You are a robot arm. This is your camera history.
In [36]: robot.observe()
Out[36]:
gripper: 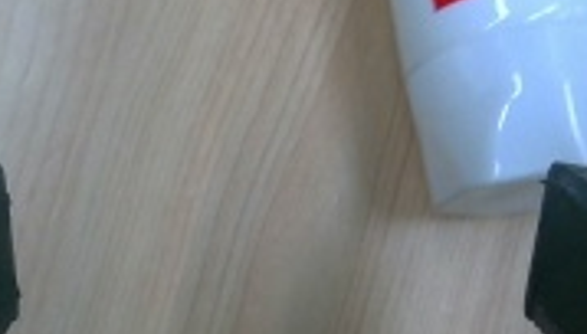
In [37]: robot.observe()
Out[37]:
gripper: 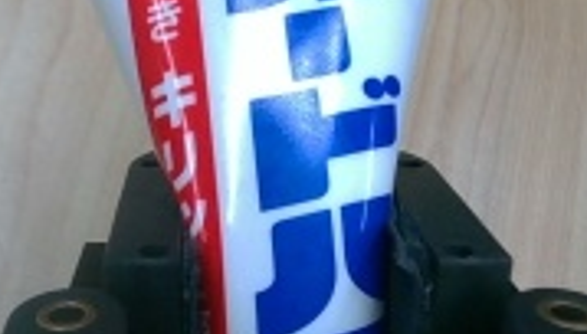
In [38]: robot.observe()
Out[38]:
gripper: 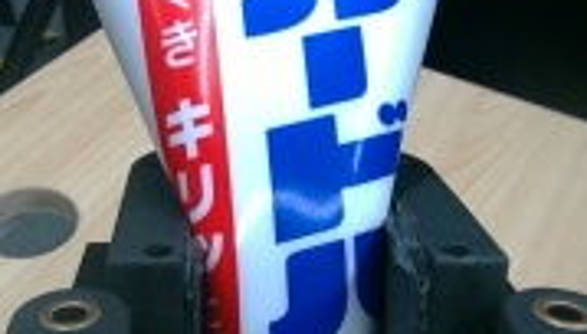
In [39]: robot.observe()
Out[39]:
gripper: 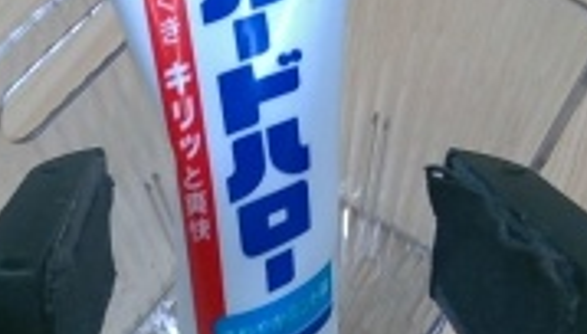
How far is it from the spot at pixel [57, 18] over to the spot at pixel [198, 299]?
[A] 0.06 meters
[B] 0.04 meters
A
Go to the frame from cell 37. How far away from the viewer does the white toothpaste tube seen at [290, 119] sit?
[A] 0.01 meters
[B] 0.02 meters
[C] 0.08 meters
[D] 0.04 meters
C
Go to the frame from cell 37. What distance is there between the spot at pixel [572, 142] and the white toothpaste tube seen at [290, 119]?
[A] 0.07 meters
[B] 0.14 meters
B
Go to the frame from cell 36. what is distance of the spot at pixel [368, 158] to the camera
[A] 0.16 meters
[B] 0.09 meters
A
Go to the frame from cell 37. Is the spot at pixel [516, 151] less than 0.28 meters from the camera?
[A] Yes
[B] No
A
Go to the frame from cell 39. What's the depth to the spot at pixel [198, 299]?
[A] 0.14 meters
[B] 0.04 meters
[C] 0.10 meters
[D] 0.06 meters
A
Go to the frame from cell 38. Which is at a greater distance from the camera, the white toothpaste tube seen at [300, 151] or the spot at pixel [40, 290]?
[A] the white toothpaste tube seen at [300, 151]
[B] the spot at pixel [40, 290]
B
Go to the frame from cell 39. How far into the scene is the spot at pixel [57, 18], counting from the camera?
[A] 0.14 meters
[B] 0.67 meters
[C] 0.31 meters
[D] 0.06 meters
A
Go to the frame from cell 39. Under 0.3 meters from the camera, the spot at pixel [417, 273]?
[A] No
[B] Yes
B
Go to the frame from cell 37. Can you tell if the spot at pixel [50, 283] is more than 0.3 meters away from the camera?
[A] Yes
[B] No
B
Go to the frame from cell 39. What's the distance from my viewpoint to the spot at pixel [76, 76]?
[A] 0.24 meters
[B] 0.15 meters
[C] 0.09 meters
B
